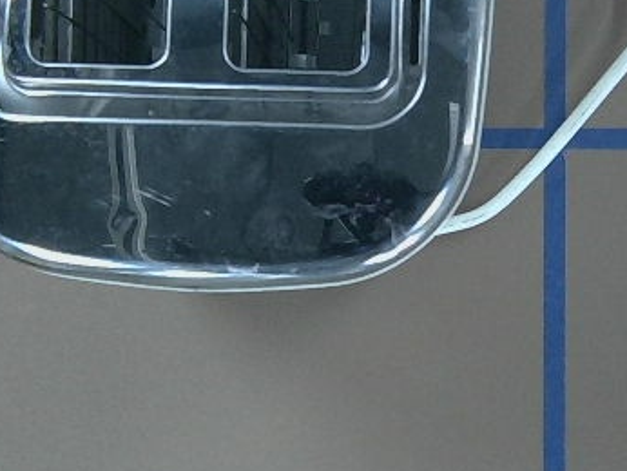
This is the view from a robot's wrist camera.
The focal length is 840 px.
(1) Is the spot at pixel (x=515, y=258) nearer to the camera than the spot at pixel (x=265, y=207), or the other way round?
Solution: the spot at pixel (x=265, y=207)
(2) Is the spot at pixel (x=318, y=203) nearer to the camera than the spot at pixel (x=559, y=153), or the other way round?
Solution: the spot at pixel (x=318, y=203)
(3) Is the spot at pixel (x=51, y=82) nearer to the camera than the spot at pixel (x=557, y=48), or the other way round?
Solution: the spot at pixel (x=51, y=82)
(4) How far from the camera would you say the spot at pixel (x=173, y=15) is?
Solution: 224 mm
